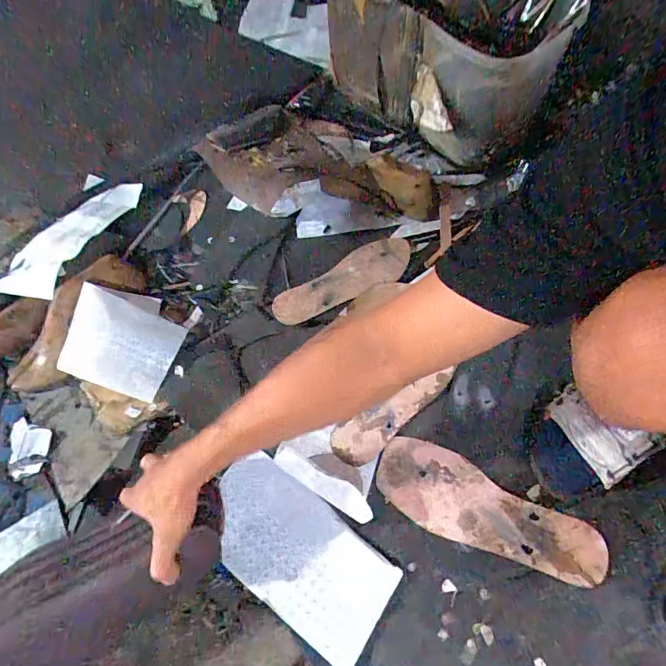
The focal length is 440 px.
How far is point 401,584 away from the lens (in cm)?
48.3

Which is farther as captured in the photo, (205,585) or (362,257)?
(362,257)

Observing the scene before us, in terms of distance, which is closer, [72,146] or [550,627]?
[550,627]

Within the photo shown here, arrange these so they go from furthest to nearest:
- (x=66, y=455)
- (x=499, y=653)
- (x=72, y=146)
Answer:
(x=72, y=146) > (x=66, y=455) > (x=499, y=653)

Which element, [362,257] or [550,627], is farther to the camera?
[362,257]

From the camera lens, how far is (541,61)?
2.006 feet

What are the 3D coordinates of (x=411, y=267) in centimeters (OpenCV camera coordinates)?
(12.1, -10.1, 67.5)

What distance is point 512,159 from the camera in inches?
28.71

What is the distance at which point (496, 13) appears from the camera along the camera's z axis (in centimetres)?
63.8

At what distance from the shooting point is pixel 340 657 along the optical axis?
46.2 cm

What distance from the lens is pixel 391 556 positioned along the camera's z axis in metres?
0.496

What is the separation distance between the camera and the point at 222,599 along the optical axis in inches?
19.88

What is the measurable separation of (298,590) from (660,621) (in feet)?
1.227

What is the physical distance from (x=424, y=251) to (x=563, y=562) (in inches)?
17.66

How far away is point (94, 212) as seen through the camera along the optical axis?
79.0cm

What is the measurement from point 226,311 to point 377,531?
1.313ft

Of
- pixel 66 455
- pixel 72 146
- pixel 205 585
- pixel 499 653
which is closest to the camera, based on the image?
pixel 499 653

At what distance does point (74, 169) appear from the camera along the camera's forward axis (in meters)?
0.773

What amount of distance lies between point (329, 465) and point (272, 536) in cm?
10.4

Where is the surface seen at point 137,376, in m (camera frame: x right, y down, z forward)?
(-0.271, 0.061, 0.607)

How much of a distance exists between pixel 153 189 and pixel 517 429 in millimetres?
750

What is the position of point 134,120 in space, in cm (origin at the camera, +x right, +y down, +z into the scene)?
(-30.8, -32.9, 67.9)

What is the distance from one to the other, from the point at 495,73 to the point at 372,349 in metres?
0.491
